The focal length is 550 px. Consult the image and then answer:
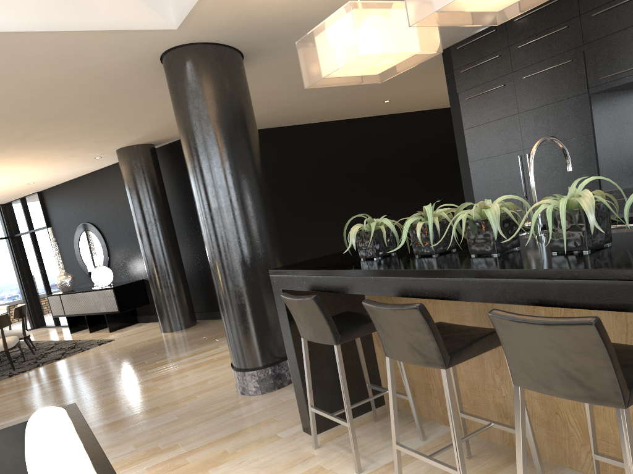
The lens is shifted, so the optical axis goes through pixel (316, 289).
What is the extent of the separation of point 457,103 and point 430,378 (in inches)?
145

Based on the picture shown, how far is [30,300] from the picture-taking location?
38.7 ft

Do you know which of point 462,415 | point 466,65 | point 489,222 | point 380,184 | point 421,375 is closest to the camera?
point 489,222

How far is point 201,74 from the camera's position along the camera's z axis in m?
4.06

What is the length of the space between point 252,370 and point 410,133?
7003 millimetres

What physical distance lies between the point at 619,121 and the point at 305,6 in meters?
2.94

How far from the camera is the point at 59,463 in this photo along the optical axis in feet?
5.32

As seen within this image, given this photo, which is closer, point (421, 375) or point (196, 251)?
point (421, 375)

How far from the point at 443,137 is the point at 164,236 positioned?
5.67 m

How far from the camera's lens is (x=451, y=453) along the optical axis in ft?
9.34

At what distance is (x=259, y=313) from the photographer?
14.3 ft

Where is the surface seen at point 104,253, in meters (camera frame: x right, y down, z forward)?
(-3.79, -0.64, 9.76)

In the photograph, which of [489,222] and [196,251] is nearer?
[489,222]

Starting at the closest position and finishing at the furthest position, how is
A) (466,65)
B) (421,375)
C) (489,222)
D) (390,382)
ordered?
(489,222) → (390,382) → (421,375) → (466,65)

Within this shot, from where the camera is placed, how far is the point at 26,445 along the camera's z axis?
2.09m

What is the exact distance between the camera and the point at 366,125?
9.51 metres

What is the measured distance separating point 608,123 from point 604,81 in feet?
1.38

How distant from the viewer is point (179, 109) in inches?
164

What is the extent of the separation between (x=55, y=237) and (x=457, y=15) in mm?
10062

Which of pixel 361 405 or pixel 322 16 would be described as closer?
pixel 361 405

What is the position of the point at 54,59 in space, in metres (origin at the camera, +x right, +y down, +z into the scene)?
(-1.82, -1.59, 3.78)

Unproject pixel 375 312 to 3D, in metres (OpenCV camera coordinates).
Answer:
(0.25, 0.10, 2.28)

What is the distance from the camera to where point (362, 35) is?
2600 millimetres
